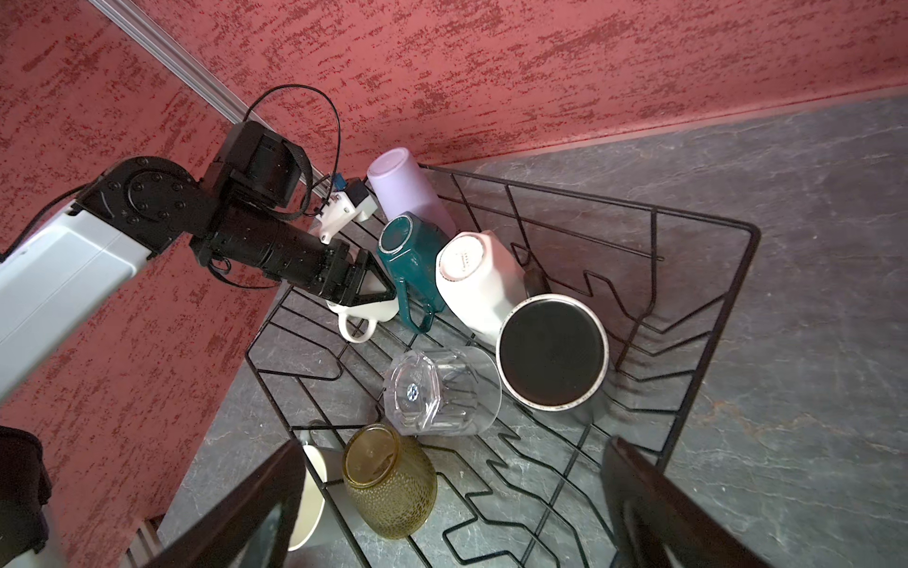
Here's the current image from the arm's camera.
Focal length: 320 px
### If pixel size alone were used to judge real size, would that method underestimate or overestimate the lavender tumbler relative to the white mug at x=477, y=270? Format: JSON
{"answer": "underestimate"}

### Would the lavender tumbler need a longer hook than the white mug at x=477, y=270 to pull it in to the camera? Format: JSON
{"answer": "yes"}

